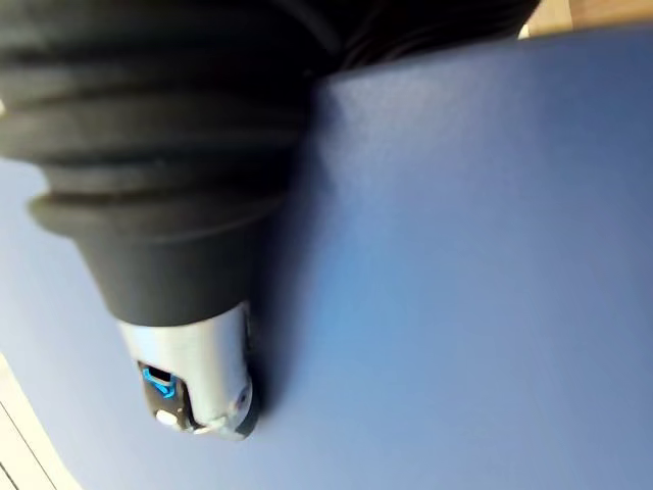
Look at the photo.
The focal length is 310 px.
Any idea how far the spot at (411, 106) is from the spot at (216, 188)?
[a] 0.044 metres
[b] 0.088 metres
[a] 0.044 metres
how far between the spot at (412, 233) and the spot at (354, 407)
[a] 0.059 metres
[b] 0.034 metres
[a] 0.059 metres
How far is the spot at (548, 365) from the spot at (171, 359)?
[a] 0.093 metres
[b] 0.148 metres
[a] 0.093 metres
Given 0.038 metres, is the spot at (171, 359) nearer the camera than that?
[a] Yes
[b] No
[b] No
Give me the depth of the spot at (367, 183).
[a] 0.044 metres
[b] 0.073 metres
[b] 0.073 metres
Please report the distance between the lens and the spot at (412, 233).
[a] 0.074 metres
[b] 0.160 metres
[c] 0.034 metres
[a] 0.074 metres
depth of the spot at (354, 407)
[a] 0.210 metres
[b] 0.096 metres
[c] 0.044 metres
[b] 0.096 metres
